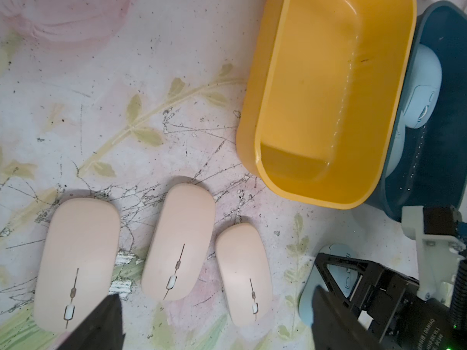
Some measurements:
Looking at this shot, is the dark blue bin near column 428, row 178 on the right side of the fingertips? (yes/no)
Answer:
Yes.
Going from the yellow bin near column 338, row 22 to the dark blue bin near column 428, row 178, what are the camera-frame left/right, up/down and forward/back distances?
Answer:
Right 16.0 centimeters / down 18.1 centimeters / forward 6.2 centimeters.
